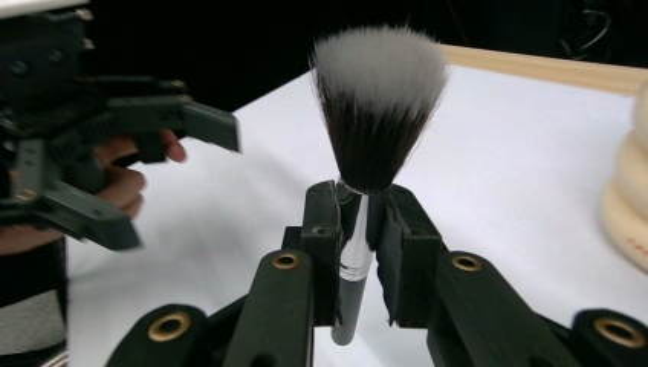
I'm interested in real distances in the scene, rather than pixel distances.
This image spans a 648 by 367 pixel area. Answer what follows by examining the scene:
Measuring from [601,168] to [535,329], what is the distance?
26.6cm

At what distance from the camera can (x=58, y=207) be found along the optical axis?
0.145 m

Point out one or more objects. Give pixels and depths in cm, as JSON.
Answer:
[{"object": "makeup brush", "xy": [366, 176], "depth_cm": 7.8}]

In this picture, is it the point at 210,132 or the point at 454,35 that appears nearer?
the point at 210,132

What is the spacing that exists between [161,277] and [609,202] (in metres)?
0.332

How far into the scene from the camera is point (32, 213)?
14.7 centimetres

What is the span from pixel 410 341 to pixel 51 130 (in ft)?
0.766

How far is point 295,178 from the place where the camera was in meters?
0.343

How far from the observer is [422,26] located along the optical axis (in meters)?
1.205

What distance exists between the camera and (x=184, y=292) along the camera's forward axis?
267 mm

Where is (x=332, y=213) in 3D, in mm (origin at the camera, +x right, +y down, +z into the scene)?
(2, 7, 82)

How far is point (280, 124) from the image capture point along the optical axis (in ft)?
1.454

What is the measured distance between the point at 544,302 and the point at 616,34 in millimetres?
1625

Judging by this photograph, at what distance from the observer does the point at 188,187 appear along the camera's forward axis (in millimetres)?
384

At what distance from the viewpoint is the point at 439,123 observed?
1.143 feet

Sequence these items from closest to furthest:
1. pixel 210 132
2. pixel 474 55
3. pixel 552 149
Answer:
pixel 210 132
pixel 552 149
pixel 474 55

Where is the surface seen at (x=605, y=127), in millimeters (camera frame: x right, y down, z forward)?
(237, -47, 277)

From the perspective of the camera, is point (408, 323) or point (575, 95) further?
point (575, 95)
